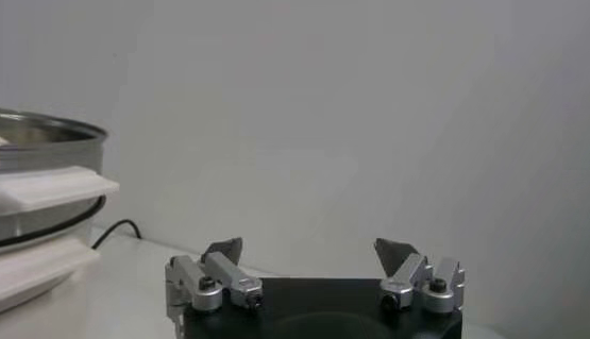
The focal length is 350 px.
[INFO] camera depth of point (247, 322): 134 mm
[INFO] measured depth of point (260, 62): 563 mm
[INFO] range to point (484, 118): 499 mm
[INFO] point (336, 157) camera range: 552 mm
